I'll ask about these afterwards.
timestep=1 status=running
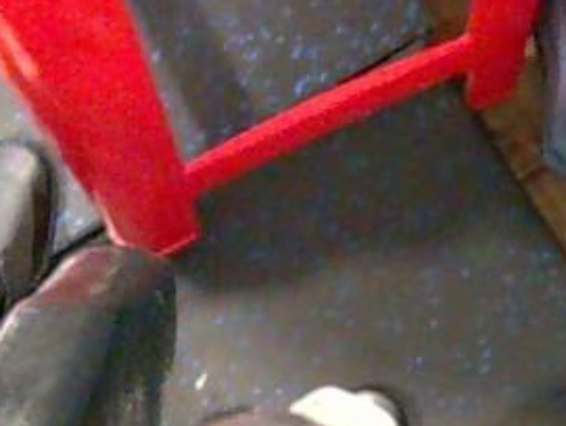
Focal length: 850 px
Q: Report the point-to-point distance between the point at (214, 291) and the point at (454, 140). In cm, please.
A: About 22.5cm.
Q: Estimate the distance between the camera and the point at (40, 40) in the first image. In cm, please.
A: Depth: 34.7cm.
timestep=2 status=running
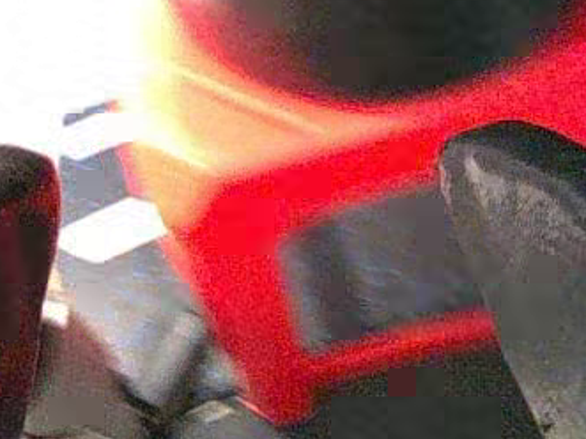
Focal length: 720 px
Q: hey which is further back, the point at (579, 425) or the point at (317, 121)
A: That's the point at (317, 121).
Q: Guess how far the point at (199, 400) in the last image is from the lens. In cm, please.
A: It's 74.3cm away.
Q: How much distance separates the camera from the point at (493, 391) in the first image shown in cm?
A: The point at (493, 391) in the first image shown sits about 64.1cm away.
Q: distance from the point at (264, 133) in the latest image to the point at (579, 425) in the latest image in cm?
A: About 26.4cm.
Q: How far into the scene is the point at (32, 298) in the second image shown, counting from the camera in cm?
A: The point at (32, 298) in the second image shown sits about 8.3cm away.
